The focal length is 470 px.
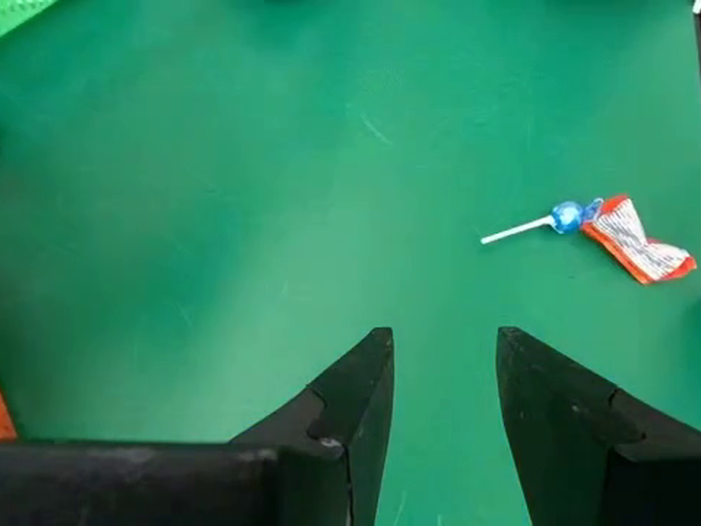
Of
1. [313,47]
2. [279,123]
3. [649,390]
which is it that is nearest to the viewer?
[649,390]

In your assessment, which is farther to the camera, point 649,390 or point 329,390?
point 649,390

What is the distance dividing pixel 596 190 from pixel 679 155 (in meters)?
0.086

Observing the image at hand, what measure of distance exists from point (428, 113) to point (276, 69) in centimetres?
12.2

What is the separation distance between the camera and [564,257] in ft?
1.028

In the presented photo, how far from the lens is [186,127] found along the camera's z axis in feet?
1.127

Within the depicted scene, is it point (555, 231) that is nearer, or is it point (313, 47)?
point (555, 231)

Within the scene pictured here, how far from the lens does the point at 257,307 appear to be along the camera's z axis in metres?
0.292

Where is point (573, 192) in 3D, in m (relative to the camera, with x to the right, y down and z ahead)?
(0.164, -0.052, 0.335)

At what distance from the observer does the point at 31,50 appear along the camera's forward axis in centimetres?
36.6

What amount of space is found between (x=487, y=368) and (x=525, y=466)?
0.206m

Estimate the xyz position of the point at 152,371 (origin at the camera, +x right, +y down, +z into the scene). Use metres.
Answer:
(-0.111, 0.062, 0.275)

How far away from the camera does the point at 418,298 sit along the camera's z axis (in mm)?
298

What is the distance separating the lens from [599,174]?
0.343 m

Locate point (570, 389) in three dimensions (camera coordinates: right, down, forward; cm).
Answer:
(3.4, 2.0, 7.0)

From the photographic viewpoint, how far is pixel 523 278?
30.6 cm

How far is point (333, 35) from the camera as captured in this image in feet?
1.269

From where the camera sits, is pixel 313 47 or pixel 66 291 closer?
pixel 66 291

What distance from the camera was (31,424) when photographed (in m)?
0.262

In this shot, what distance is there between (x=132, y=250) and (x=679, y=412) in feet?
1.161

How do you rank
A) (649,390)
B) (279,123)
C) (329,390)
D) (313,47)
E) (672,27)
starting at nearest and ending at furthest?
1. (329,390)
2. (649,390)
3. (279,123)
4. (313,47)
5. (672,27)

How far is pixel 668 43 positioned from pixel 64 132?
49.9 cm

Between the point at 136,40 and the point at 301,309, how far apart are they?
0.833ft
